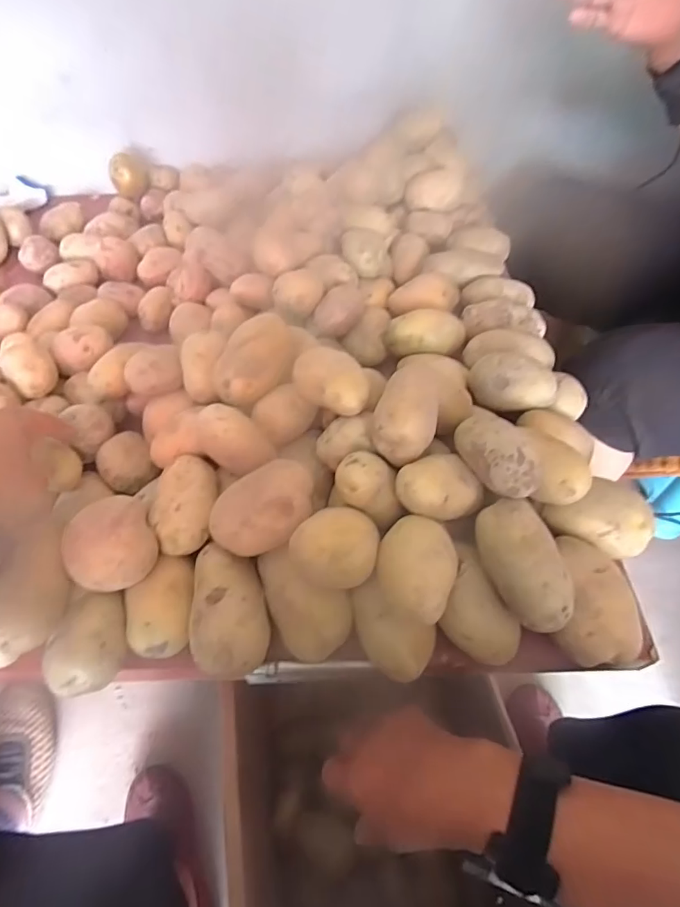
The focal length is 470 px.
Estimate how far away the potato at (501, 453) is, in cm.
33.9
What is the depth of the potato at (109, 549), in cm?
34.5
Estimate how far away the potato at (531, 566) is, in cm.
32.2
